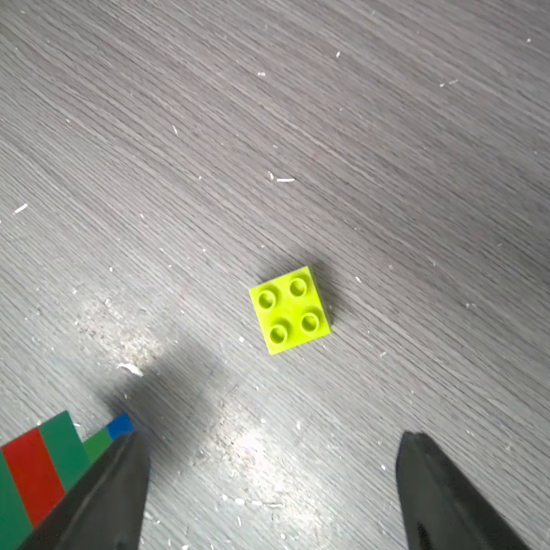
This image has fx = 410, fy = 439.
### If someone looked at this image through the back of the sheet, on which side of the green brick seen at x=287, y=303 would they see the red block seen at x=28, y=457, left or right?
a. left
b. right
b

### If a bug swapped left and right in a detector, which object would it wrongly call the right one, the red block seen at x=28, y=457 or the green brick seen at x=287, y=303?
a. the green brick
b. the red block
b

### If this image were a map with north pointing up, which of the red block seen at x=28, y=457 or the green brick seen at x=287, y=303 would lie further north?
a. the green brick
b. the red block
a

